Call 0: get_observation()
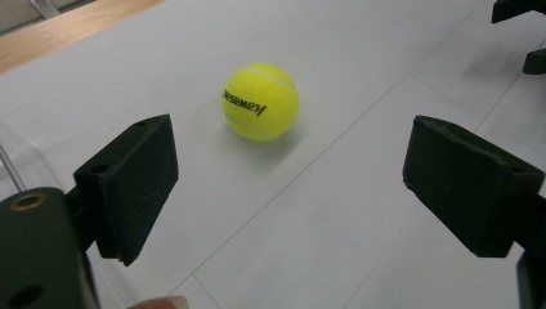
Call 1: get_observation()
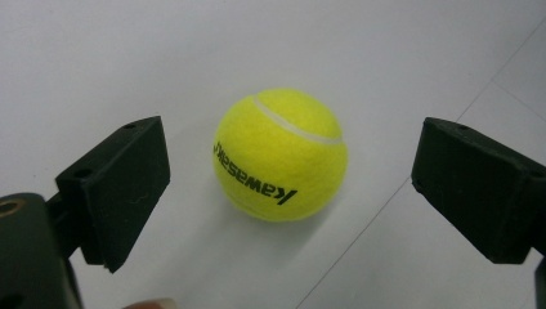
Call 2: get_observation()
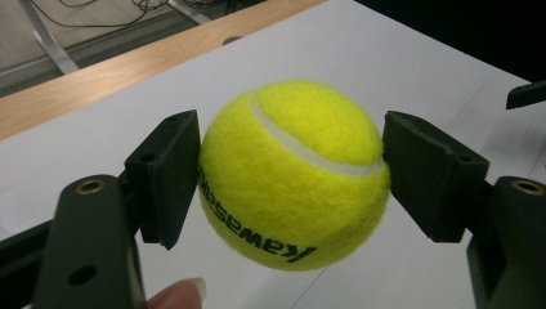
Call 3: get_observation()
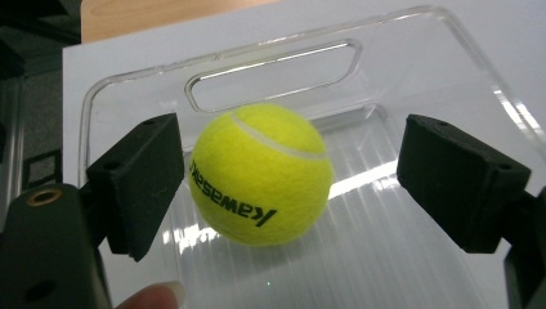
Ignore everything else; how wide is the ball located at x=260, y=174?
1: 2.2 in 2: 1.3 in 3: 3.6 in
1: 2.2 in
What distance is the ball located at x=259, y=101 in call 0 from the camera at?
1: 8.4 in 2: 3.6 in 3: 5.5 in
1: 8.4 in
